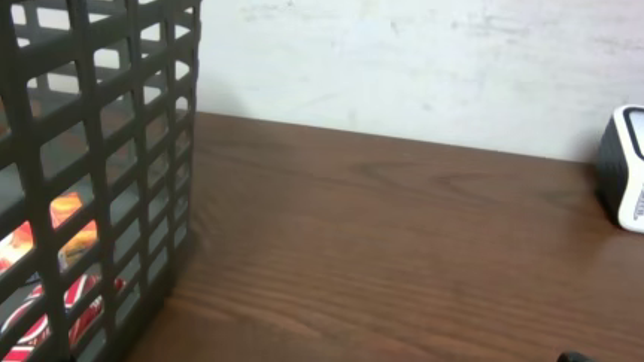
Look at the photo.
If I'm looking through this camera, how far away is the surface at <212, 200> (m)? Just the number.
0.456
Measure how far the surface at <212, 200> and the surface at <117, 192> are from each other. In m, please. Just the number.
0.235
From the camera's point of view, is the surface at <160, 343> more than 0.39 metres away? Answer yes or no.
no
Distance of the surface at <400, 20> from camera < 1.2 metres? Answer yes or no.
yes
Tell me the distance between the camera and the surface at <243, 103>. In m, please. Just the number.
0.634
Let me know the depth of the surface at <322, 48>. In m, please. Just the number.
0.584
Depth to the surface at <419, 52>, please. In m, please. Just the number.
0.565
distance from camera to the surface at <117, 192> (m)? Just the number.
0.222
